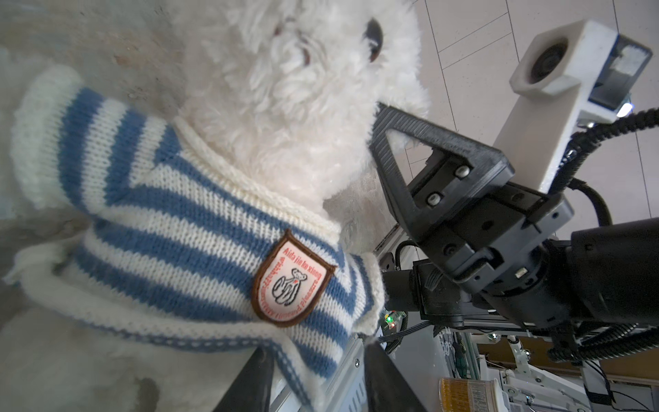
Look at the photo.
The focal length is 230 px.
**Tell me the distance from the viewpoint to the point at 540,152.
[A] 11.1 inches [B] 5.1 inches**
B

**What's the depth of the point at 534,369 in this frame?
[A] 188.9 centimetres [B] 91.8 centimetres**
B

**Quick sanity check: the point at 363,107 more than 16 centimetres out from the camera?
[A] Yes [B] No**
B

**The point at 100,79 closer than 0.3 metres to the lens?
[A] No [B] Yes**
B

